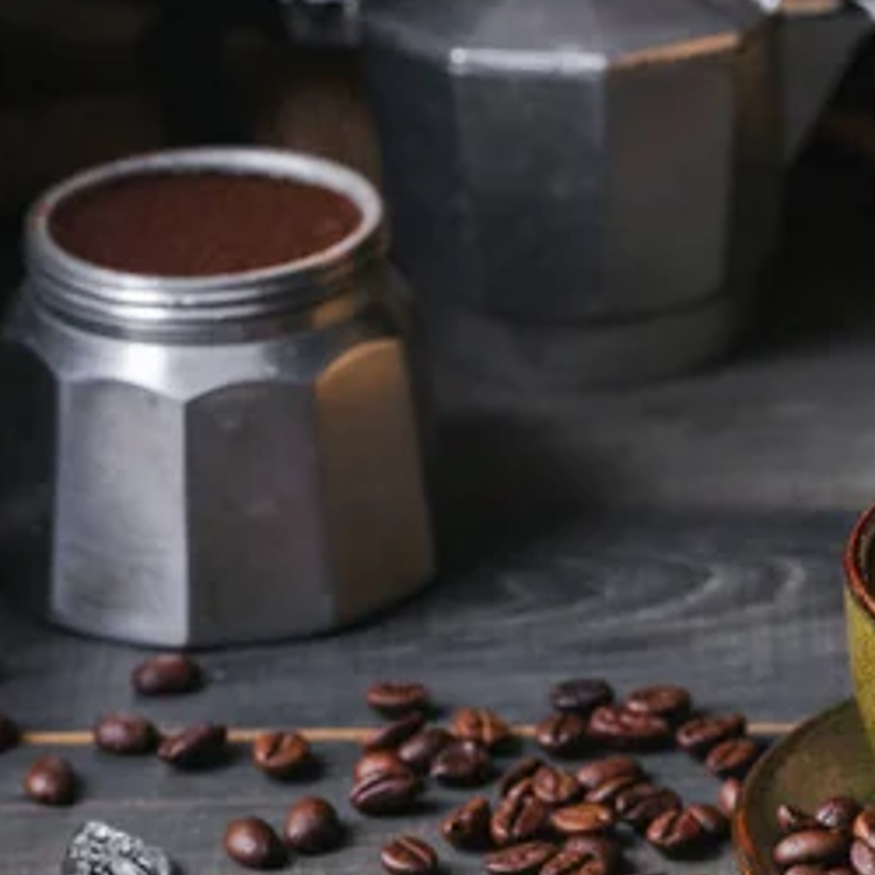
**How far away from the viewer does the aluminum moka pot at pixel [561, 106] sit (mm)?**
887 millimetres from the camera.

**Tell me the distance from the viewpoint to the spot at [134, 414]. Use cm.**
About 79.4 centimetres.

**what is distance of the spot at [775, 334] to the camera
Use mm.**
960 millimetres, roughly.

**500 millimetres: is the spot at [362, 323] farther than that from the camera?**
yes

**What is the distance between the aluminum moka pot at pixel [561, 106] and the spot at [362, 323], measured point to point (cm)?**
The distance is about 9.6 centimetres.

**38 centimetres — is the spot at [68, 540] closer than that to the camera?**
no

